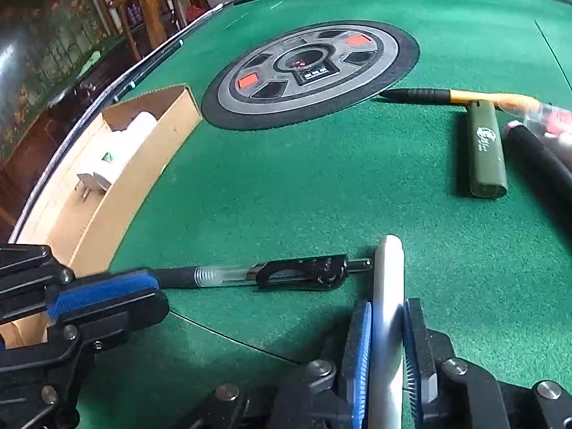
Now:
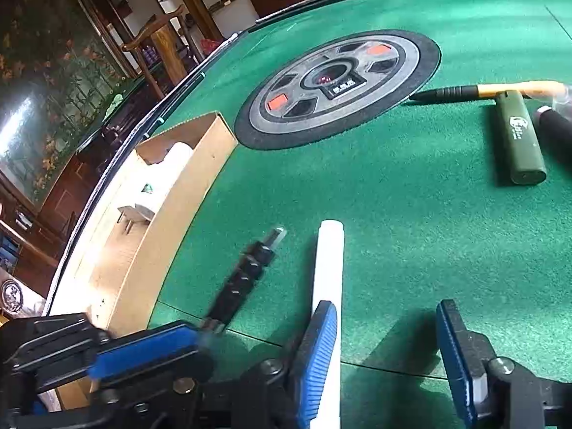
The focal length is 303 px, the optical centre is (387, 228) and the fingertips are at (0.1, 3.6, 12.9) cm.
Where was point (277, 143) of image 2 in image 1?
[241, 124]
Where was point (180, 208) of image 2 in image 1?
[137, 181]
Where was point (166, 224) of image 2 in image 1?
[121, 196]
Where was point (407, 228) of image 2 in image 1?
[359, 228]
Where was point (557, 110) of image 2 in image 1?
[528, 127]
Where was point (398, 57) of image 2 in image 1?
[375, 51]
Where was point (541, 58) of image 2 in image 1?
[521, 72]
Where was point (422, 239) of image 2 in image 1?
[372, 241]
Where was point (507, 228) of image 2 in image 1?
[460, 240]
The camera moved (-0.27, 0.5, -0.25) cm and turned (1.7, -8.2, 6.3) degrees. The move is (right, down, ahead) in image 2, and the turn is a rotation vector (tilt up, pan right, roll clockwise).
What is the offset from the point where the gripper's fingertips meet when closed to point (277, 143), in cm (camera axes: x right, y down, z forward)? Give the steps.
Match in image 1: (241, 124)
Lens distortion: too large to triangulate
Estimated depth ≈ 23.8 cm
Right of the camera ≈ -9.3 cm
Down from the camera ≈ -7.2 cm
Offset = (right, down, depth) - fingertips = (-9.3, -7.2, 23.8) - (0.1, 3.6, 12.9) = (-9.4, -10.8, 10.9) cm
Would closing now pinch that exact spot? no
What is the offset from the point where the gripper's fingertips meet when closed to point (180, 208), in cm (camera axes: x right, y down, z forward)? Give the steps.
Match in image 1: (137, 181)
Lens distortion: too large to triangulate
Estimated depth ≈ 19.9 cm
Right of the camera ≈ -16.4 cm
Down from the camera ≈ -1.6 cm
Offset = (right, down, depth) - fingertips = (-16.4, -1.6, 19.9) - (0.1, 3.6, 12.9) = (-16.5, -5.2, 7.0) cm
Would closing now pinch that exact spot? no
